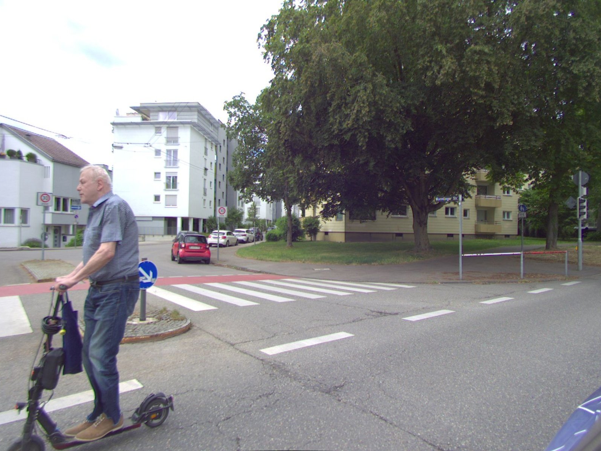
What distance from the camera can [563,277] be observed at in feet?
45.8

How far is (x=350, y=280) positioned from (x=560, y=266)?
36.1ft

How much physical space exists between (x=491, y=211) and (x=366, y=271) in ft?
105

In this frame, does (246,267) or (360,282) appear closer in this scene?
(360,282)

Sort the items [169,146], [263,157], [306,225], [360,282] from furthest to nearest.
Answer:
[169,146] > [306,225] > [263,157] > [360,282]

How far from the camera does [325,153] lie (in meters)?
16.8

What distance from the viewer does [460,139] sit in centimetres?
1551

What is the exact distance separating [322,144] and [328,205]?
8.94 m

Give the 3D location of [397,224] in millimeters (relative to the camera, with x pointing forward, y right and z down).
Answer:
(34076, 8739, -110)

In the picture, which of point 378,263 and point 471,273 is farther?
point 378,263

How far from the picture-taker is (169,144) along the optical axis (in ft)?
156

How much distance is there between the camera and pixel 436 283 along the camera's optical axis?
12118 mm

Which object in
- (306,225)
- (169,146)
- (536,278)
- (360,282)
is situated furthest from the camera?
(169,146)

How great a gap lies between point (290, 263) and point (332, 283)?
6.34 meters

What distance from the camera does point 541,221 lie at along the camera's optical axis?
44.8 m

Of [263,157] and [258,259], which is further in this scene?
[263,157]

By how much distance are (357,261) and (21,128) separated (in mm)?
36394

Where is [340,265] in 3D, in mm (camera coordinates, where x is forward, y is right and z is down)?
(17312, 1812, 1768)

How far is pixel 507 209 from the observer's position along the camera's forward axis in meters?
42.0

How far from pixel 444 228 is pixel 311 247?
53.5 ft

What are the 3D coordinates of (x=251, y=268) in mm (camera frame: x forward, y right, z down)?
(16608, -2185, 1859)

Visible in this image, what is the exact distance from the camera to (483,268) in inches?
635

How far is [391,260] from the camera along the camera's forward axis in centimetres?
1829
